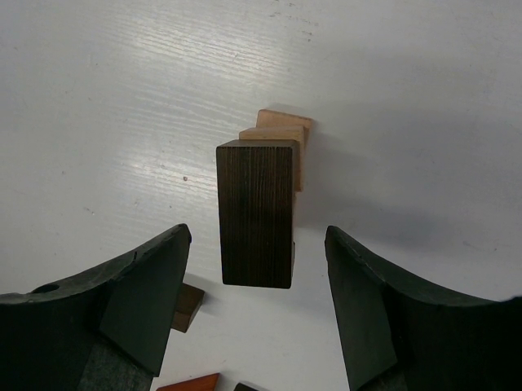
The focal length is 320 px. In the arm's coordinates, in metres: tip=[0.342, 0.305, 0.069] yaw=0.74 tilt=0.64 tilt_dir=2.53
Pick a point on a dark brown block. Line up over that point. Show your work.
Dark brown block: pixel (257, 213)
Going straight down, the gripper lands at: (256, 233)
Error right in the picture ≈ 0.005 m
Error up in the picture ≈ 0.016 m
Picture right, in the arm's axes = (cos(yaw), sin(yaw)) = (cos(0.74), sin(0.74)) = (0.738, 0.674)
Picture up, in the arm's axes = (-sin(yaw), cos(yaw)) = (-0.674, 0.738)
Move = error right * picture right + error up * picture up = 0.005 * (0.738, 0.674) + 0.016 * (-0.674, 0.738) = (-0.007, 0.015) m
Target = tip + move = (0.342, 0.305) + (-0.007, 0.015) = (0.335, 0.320) m
Distance to move = sqrt((-0.007)^2 + 0.015^2) = 0.017 m
Already lined up (within 0.02 m)? 0.017 < 0.02, so yes
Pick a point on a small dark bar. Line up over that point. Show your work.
Small dark bar: pixel (186, 308)
Going straight down, the gripper lands at: (256, 233)
Error right in the picture ≈ -0.054 m
Error up in the picture ≈ -0.070 m
Picture right, in the arm's axes = (cos(yaw), sin(yaw)) = (cos(0.74), sin(0.74)) = (0.738, 0.674)
Picture up, in the arm's axes = (-sin(yaw), cos(yaw)) = (-0.674, 0.738)
Move = error right * picture right + error up * picture up = -0.054 * (0.738, 0.674) + (-0.070) * (-0.674, 0.738) = (0.007, -0.088) m
Target = tip + move = (0.342, 0.305) + (0.007, -0.088) = (0.349, 0.217) m
Distance to move = sqrt(0.007^2 + (-0.088)^2) = 0.088 m
Already lined up (within 0.02 m)? 0.088 >= 0.02, so no
